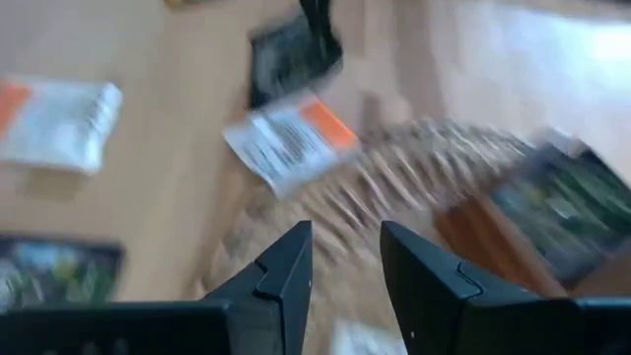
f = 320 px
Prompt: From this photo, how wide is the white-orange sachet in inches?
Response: approximately 3.1 inches

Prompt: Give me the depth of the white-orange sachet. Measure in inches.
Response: approximately 9.4 inches

